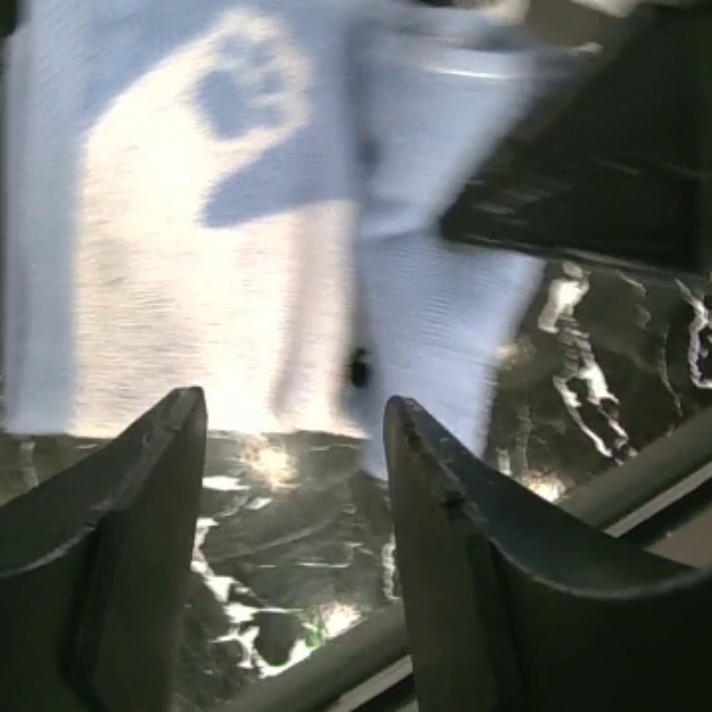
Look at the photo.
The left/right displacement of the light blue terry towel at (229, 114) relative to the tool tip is 20 millimeters to the left.
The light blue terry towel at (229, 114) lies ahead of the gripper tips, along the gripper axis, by 104 millimeters.
